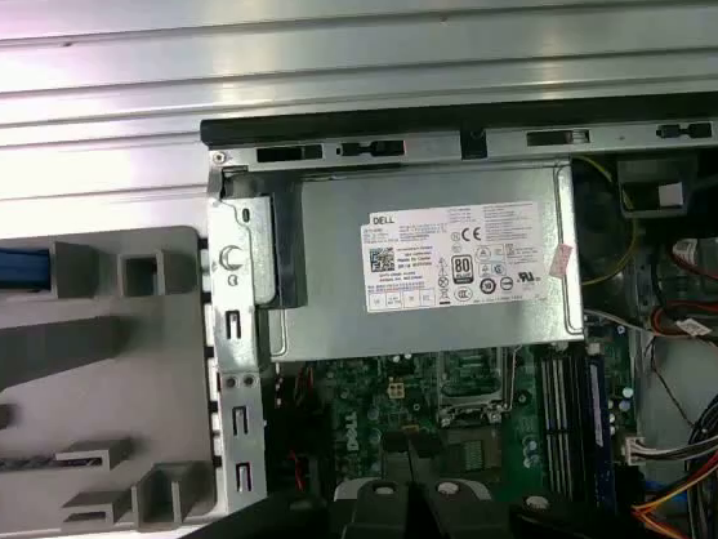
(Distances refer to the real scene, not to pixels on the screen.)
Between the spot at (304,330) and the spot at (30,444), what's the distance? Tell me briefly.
276 mm or so.
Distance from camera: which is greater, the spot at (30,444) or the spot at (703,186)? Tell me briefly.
The spot at (30,444), I'd say.
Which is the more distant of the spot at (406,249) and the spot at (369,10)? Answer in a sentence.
It's the spot at (369,10).
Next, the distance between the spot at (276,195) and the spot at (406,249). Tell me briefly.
About 59 mm, straight-line.
